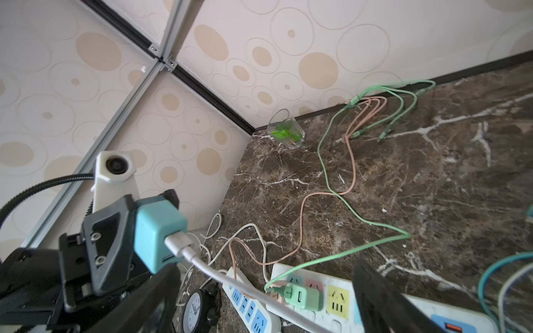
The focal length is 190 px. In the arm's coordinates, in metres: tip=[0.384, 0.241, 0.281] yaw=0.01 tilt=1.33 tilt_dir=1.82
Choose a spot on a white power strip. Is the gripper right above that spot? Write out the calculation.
White power strip: at (261, 322)
Going straight down, the gripper lands at: (414, 324)
Gap right in the image ≈ -0.241 m
Gap up in the image ≈ 0.017 m
Image right, in the arm's axes = (cos(yaw), sin(yaw)) = (cos(0.01), sin(0.01)) = (1.000, 0.010)
Image up, in the arm's axes = (-sin(yaw), cos(yaw)) = (-0.010, 1.000)
Move = gap right × image right + gap up × image up = -0.241 × (1.000, 0.010) + 0.017 × (-0.010, 1.000) = (-0.241, 0.015) m
New position = tip + move = (0.384, 0.241) + (-0.241, 0.015) = (0.143, 0.256) m
Length of the move = √((-0.241)² + 0.015²) = 0.241 m
Lined up (within 0.02 m)? 0.241 ≥ 0.02, so no
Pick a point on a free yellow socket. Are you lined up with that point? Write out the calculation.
Free yellow socket: at (337, 304)
Going straight down, the gripper lands at: (414, 324)
Gap right in the image ≈ -0.082 m
Gap up in the image ≈ 0.025 m
Image right, in the arm's axes = (cos(yaw), sin(yaw)) = (cos(0.01), sin(0.01)) = (1.000, 0.010)
Image up, in the arm's axes = (-sin(yaw), cos(yaw)) = (-0.010, 1.000)
Move = gap right × image right + gap up × image up = -0.082 × (1.000, 0.010) + 0.025 × (-0.010, 1.000) = (-0.082, 0.024) m
New position = tip + move = (0.384, 0.241) + (-0.082, 0.024) = (0.302, 0.265) m
Length of the move = √((-0.082)² + 0.024²) = 0.085 m
Lined up (within 0.02 m)? 0.085 ≥ 0.02, so no
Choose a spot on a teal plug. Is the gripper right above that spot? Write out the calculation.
Teal plug: at (300, 296)
Going straight down, the gripper lands at: (414, 324)
Gap right in the image ≈ -0.115 m
Gap up in the image ≈ 0.032 m
Image right, in the arm's axes = (cos(yaw), sin(yaw)) = (cos(0.01), sin(0.01)) = (1.000, 0.010)
Image up, in the arm's axes = (-sin(yaw), cos(yaw)) = (-0.010, 1.000)
Move = gap right × image right + gap up × image up = -0.115 × (1.000, 0.010) + 0.032 × (-0.010, 1.000) = (-0.115, 0.031) m
New position = tip + move = (0.384, 0.241) + (-0.115, 0.031) = (0.269, 0.272) m
Length of the move = √((-0.115)² + 0.031²) = 0.119 m
Lined up (within 0.02 m)? 0.119 ≥ 0.02, so no
